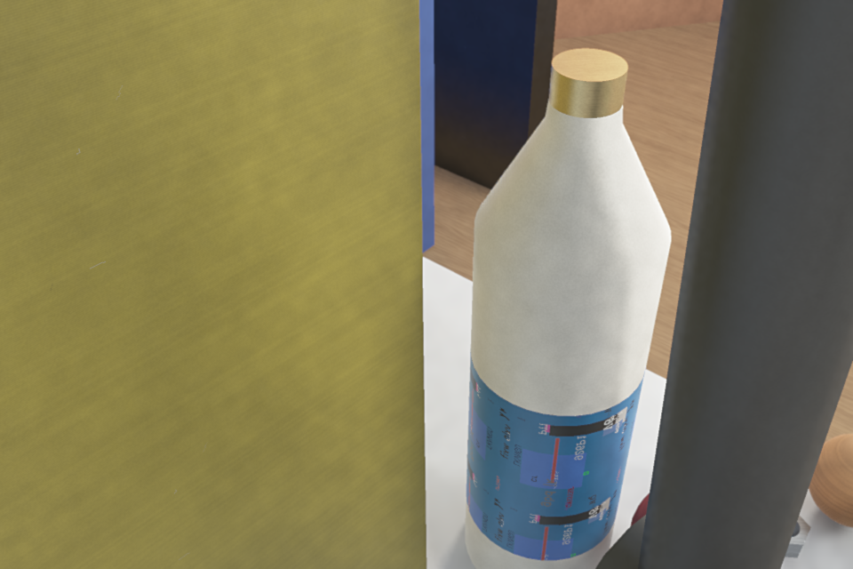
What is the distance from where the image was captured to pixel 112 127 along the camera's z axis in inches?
9.80

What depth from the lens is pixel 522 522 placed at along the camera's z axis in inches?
18.91

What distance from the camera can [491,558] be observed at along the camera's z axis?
51.6cm

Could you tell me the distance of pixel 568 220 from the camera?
0.372 meters

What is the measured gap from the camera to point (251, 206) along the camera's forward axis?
299 mm

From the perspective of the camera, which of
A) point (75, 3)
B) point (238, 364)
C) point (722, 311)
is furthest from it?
point (238, 364)

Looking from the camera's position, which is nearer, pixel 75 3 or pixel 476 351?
pixel 75 3

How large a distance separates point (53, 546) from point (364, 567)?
0.654 feet

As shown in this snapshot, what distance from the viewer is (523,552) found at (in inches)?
19.51

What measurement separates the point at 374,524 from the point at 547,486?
8.9cm

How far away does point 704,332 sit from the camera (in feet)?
0.873

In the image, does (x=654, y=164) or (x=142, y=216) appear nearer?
(x=142, y=216)

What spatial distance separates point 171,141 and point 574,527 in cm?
31.4

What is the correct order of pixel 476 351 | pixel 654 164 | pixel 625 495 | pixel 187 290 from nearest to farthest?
pixel 187 290 < pixel 476 351 < pixel 625 495 < pixel 654 164

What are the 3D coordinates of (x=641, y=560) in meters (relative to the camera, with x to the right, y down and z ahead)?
(0.089, 0.114, 0.376)

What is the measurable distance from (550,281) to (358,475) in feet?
0.432

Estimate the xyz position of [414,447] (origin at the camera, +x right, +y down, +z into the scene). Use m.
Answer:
(-0.006, 0.081, 0.451)

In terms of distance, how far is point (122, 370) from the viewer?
0.290 meters

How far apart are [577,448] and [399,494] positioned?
3.69 inches

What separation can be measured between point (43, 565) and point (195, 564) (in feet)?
0.235

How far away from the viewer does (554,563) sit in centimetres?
49.8

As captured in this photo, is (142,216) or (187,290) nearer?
(142,216)

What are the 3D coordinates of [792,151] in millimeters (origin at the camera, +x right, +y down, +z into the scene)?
(86, -31, 212)
